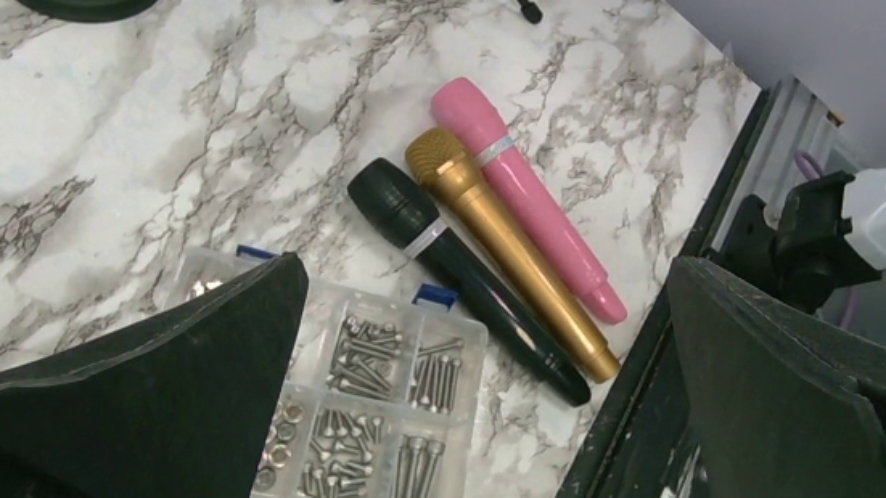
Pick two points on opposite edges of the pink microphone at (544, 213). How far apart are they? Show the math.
Real size ≈ 23.3 cm
Edge pixels: (444, 87), (625, 315)
Size in pixels = √((625 - 444)² + (315 - 87)²) = 291 px
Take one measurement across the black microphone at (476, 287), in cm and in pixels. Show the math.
Real size ≈ 23.6 cm
Edge pixels: (360, 171), (589, 399)
Size in pixels = √((589 - 360)² + (399 - 171)²) = 323 px
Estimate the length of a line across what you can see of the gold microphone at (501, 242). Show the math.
Real size ≈ 23.2 cm
Edge pixels: (419, 136), (606, 379)
Size in pixels = √((606 - 419)² + (379 - 136)²) = 307 px
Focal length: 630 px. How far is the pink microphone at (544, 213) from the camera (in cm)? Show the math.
Distance from the camera = focal length × real size / size in pixels = 630 × 23.3 / 291 = 50.4 cm
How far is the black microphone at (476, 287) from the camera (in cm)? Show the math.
Distance from the camera = focal length × real size / size in pixels = 630 × 23.6 / 323 = 46.0 cm
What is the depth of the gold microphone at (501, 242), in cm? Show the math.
Distance from the camera = focal length × real size / size in pixels = 630 × 23.2 / 307 = 47.6 cm
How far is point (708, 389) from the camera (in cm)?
11.9
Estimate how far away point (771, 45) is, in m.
0.75
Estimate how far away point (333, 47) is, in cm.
51.3
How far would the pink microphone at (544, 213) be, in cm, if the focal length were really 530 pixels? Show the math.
Distance from the camera = focal length × real size / size in pixels = 530 × 23.3 / 291 = 42.4 cm
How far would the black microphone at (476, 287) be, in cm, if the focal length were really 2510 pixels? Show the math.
Distance from the camera = focal length × real size / size in pixels = 2510 × 23.6 / 323 = 183.4 cm
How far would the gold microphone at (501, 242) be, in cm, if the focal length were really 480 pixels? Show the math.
Distance from the camera = focal length × real size / size in pixels = 480 × 23.2 / 307 = 36.3 cm
